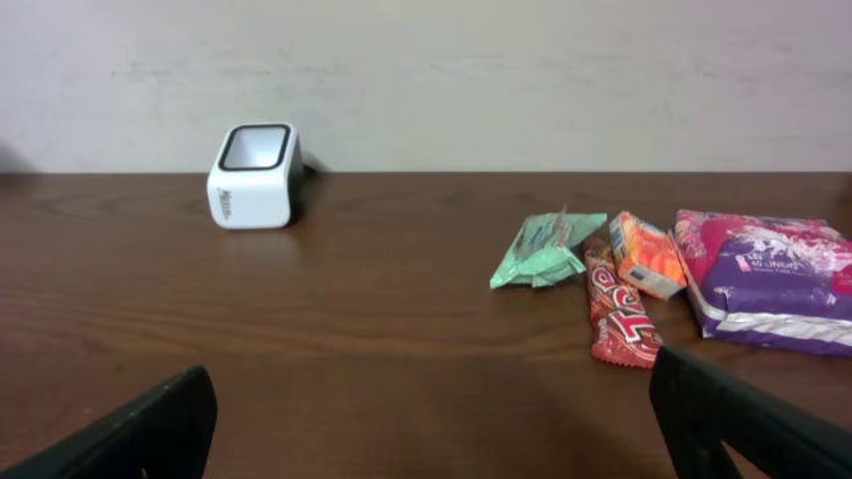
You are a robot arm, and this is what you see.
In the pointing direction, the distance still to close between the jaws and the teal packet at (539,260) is 10 inches.
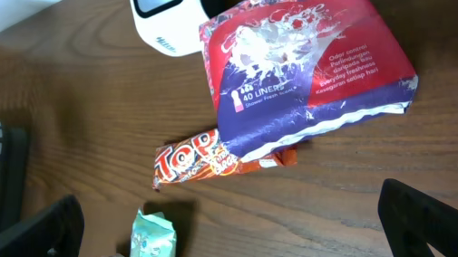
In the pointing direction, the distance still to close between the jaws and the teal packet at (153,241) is 5 inches.
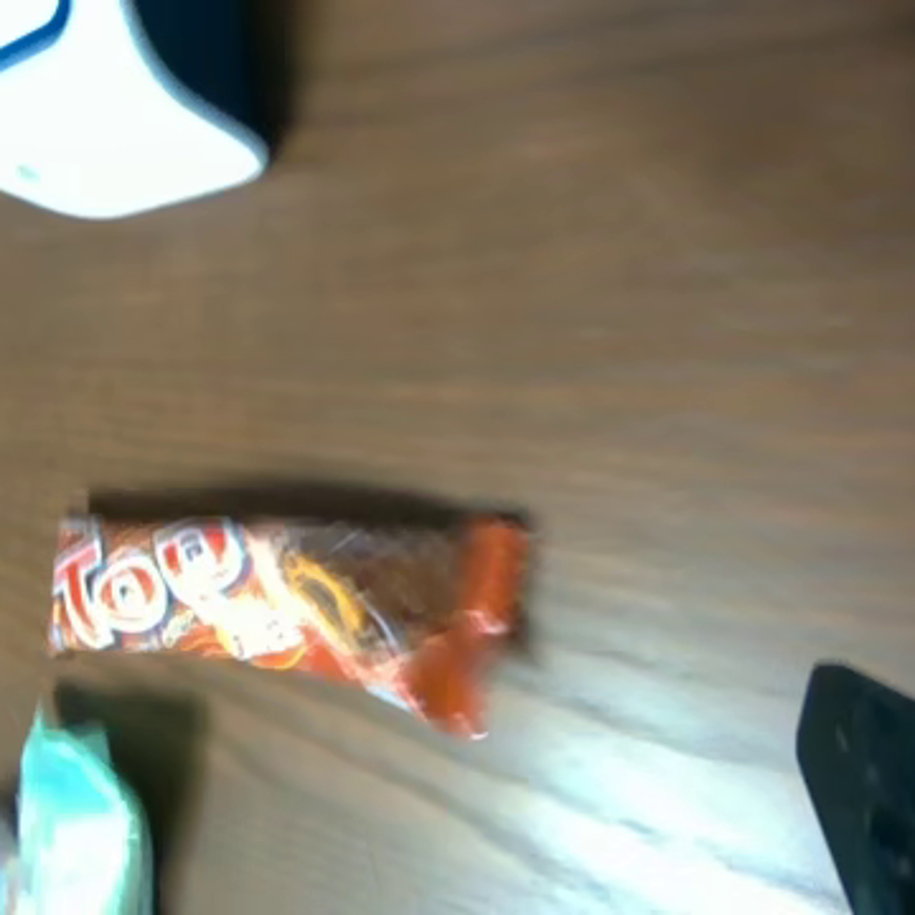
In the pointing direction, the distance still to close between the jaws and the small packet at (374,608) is 4 inches.
